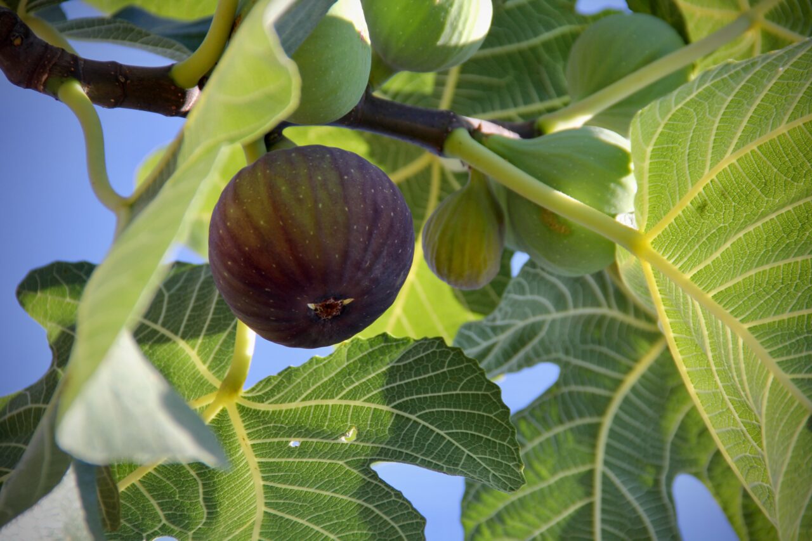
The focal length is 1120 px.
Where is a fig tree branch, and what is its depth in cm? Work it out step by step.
Position in the image: (421, 123)
Opposite edges: (339, 118), (536, 133)
Size in pixels = sqrt((536 - 339)^2 + (133 - 118)^2) = 198 px
True size ≈ 5.2 cm
Distance = focal length * true size / size in pixels = 1120 * 5.2 / 198 = 29.4 cm
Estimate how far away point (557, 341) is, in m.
0.391
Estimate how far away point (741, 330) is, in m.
0.268
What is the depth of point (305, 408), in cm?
29.3
